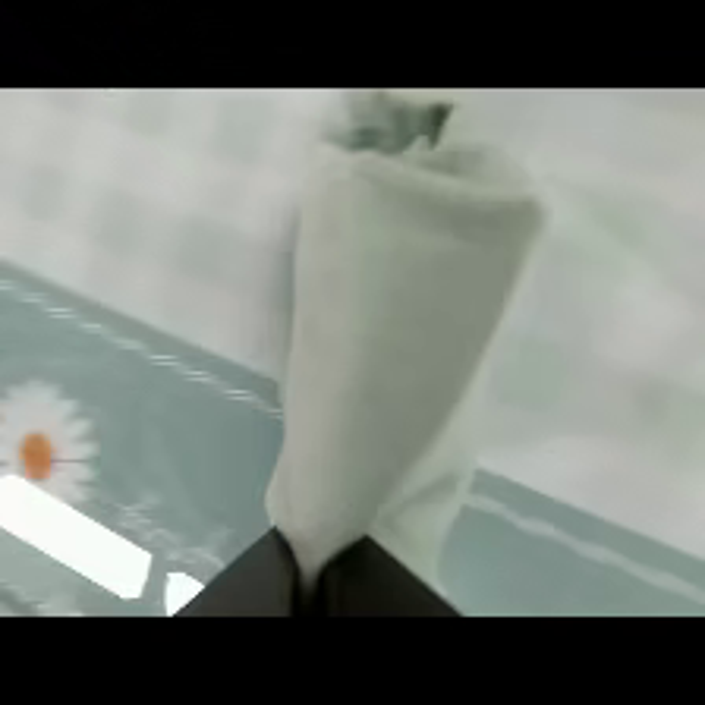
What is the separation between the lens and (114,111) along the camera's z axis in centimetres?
48.0

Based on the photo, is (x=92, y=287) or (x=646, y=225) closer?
(x=646, y=225)

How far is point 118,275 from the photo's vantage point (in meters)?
0.50

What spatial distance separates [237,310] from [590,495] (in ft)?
0.78

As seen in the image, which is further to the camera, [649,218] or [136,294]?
[136,294]

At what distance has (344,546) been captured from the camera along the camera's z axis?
0.549 feet

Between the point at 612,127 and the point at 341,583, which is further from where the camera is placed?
the point at 612,127

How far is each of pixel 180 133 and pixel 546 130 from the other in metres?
0.22

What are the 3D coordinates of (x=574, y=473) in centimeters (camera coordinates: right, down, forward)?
(14.7, 4.5, 39.6)

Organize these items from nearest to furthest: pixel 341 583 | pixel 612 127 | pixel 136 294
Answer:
1. pixel 341 583
2. pixel 612 127
3. pixel 136 294

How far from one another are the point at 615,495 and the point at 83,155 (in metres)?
0.40

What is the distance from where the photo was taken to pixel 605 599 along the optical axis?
1.303 ft

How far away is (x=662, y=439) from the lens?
1.225ft

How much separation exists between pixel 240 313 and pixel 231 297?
1.2 cm

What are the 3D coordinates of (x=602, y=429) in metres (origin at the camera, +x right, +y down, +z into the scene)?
(0.158, 0.020, 0.386)

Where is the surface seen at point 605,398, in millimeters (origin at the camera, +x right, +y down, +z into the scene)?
(159, 3, 383)

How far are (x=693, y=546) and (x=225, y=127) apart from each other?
14.10 inches

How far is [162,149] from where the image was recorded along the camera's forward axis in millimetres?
469

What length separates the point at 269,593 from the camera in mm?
141

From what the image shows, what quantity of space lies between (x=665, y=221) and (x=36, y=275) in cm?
41.6

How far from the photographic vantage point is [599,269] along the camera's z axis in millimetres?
374

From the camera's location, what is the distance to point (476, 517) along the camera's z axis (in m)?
0.42

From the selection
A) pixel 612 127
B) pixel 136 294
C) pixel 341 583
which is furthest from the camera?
pixel 136 294
